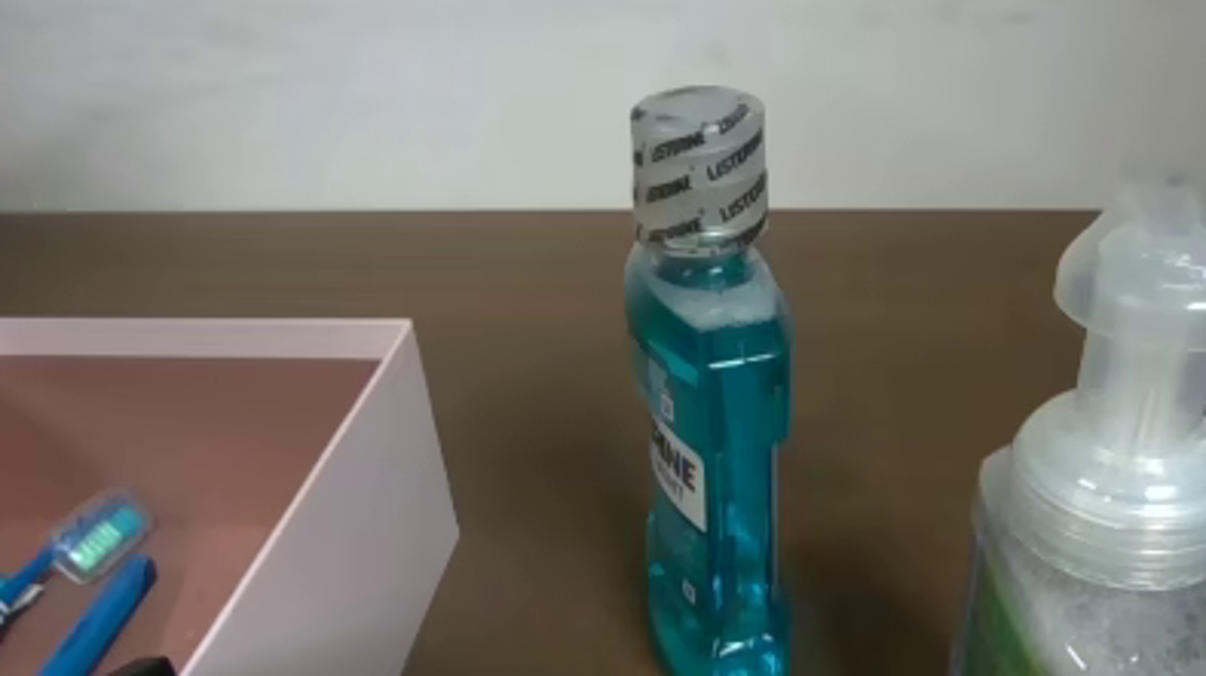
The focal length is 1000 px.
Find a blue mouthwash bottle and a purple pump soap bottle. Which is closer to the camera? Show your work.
Blue mouthwash bottle: pixel (705, 414), depth ≈ 23.5 cm
Purple pump soap bottle: pixel (1134, 628), depth ≈ 17.7 cm
Depths: 17.7 < 23.5
Answer: purple pump soap bottle
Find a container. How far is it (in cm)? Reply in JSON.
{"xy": [356, 536], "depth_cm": 28.0}
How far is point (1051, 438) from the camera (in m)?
0.189
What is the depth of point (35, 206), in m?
0.706
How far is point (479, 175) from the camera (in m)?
0.645
